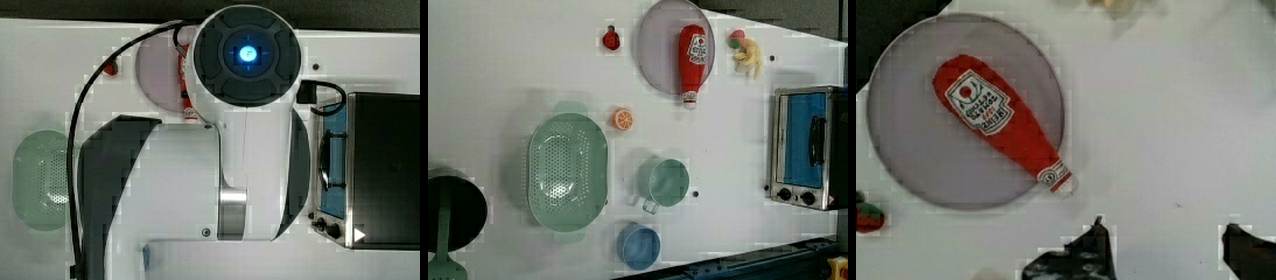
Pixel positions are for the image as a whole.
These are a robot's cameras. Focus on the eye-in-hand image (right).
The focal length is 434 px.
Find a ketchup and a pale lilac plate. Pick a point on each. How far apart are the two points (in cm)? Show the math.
Ketchup: pixel (996, 123), depth ≈ 49.9 cm
Pale lilac plate: pixel (911, 154), depth ≈ 53.0 cm
Difference across the image ≈ 11.4 cm
Depth difference = 53.0 - 49.9 = 3.1 cm
Total distance = sqrt(difference across the image^2 + depth difference^2) = sqrt(11.4^2 + 3.1^2) = 11.8 cm
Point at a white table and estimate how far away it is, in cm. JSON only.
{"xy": [1201, 127], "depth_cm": 54.4}
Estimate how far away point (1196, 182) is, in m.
0.541
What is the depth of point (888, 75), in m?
0.503
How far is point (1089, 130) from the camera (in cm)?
54.4
